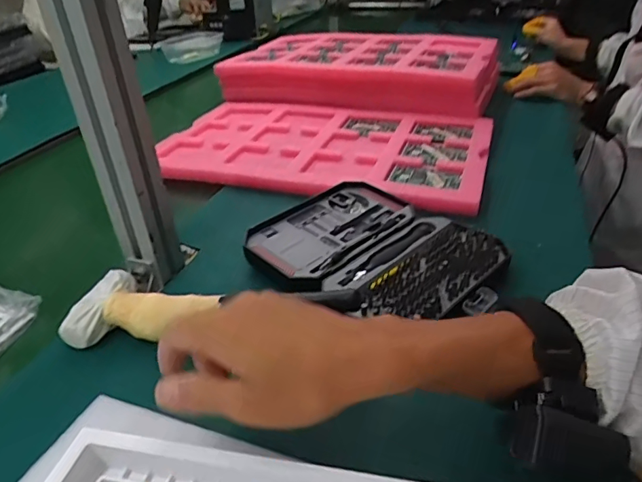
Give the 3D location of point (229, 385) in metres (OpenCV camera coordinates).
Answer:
(-0.051, 0.081, 0.274)

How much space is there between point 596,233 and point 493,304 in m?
0.735

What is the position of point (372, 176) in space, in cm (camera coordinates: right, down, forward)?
(6.6, -8.2, 62.1)

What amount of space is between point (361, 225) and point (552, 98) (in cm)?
60.7

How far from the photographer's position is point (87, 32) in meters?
0.355

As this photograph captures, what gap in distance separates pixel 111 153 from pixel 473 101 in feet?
1.891

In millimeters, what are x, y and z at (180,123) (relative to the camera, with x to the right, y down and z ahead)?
(-422, -353, 1475)

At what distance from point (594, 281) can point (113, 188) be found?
0.383m

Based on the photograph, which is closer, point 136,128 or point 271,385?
point 271,385

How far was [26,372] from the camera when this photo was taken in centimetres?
40.3

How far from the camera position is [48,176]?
0.661m

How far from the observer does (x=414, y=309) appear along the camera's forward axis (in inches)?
16.35

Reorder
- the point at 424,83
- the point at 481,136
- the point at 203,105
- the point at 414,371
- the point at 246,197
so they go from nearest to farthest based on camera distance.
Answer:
1. the point at 414,371
2. the point at 246,197
3. the point at 481,136
4. the point at 424,83
5. the point at 203,105

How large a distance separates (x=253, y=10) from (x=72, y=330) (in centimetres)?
120.0

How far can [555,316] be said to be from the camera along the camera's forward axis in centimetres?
29.5

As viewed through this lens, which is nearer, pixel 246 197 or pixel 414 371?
pixel 414 371

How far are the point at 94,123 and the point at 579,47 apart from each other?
1305 mm

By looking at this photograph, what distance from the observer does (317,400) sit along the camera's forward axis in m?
0.263

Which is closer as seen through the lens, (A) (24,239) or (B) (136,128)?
(B) (136,128)

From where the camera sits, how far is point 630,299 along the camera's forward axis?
0.283 metres

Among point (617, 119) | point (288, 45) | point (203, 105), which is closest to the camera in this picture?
point (617, 119)

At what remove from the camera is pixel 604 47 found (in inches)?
49.67

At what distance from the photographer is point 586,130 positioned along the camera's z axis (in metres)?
1.018
